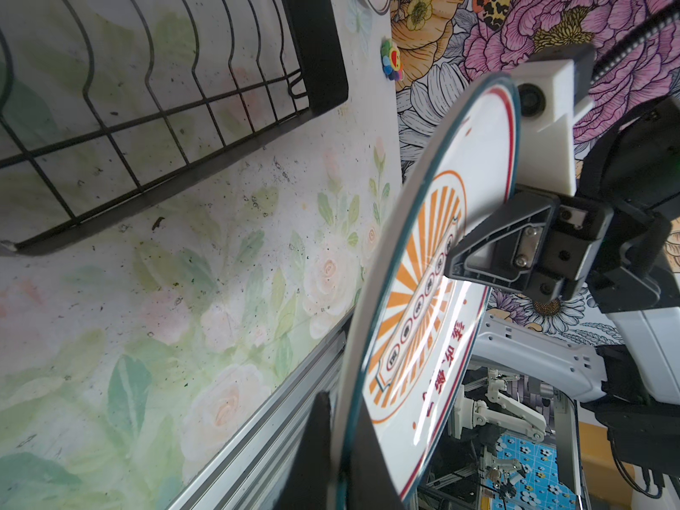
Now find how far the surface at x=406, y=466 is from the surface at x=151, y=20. I'd say 31.4 centimeters.
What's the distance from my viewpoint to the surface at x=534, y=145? Approximately 18.6 centimeters.
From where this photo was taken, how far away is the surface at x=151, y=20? Estimated at 19.0 centimeters.
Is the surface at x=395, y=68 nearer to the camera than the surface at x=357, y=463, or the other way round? The surface at x=357, y=463 is the nearer one.
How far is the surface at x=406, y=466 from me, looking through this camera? It's roughly 17.1 centimeters from the lens.
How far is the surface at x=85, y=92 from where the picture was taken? Roughly 16.2 centimeters.
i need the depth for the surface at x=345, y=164 The camera is 43.2 centimeters from the surface at x=345, y=164.
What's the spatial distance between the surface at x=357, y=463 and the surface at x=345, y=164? Estimated: 40.5 centimeters.
